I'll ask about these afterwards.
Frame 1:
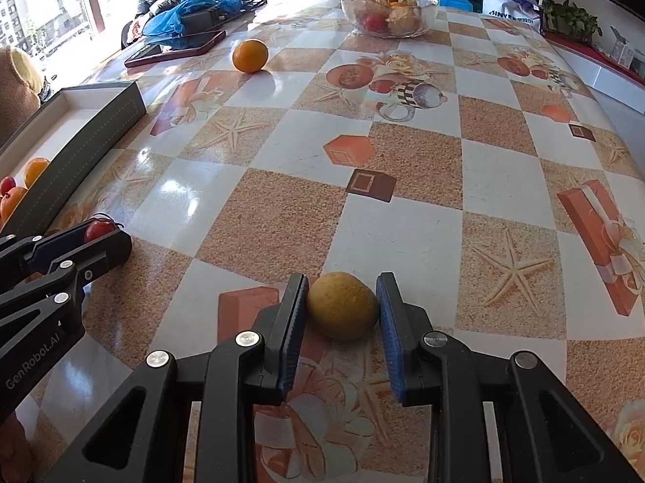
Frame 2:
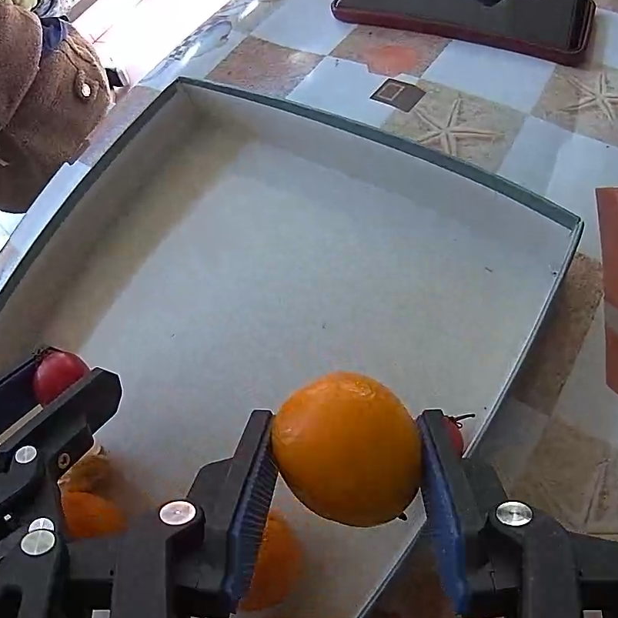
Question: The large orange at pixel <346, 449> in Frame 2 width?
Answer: 3.3 centimetres.

